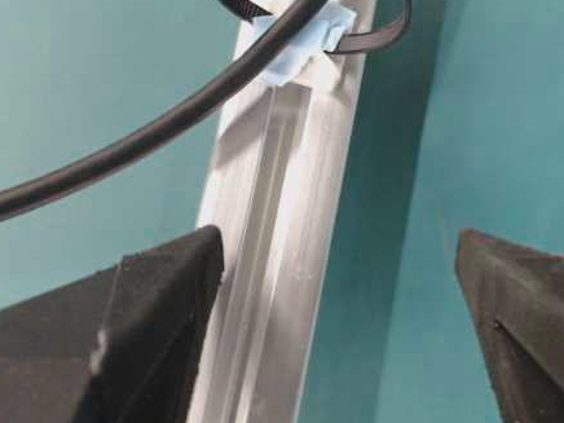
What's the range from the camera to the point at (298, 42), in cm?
roughly 18.3 centimetres

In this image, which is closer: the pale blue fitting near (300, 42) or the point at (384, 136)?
the pale blue fitting near (300, 42)

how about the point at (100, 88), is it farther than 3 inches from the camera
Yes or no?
yes

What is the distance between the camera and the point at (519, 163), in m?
roughly 0.217 metres

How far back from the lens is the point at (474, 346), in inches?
roughly 8.2 inches

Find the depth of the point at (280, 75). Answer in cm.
roughly 18.4 centimetres

